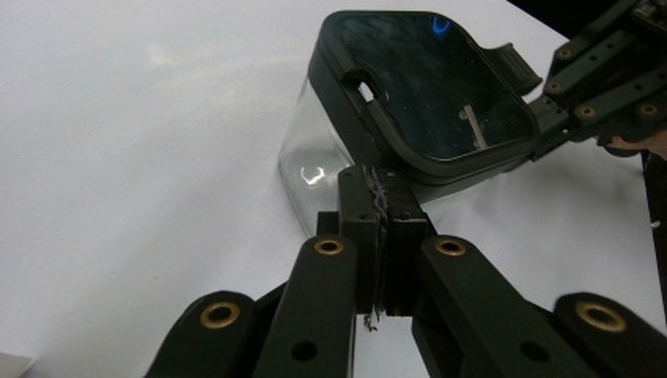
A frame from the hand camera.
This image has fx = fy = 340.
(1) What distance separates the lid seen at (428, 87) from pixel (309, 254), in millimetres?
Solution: 88 mm.
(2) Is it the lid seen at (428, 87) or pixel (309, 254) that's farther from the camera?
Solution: The lid seen at (428, 87).
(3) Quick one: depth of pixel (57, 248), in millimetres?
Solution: 131 mm.
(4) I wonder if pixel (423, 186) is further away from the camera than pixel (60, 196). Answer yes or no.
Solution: No.
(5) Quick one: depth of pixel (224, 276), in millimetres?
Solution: 146 mm.
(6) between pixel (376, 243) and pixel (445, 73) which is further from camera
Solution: Pixel (445, 73).
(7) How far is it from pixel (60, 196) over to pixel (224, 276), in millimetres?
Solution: 76 mm.
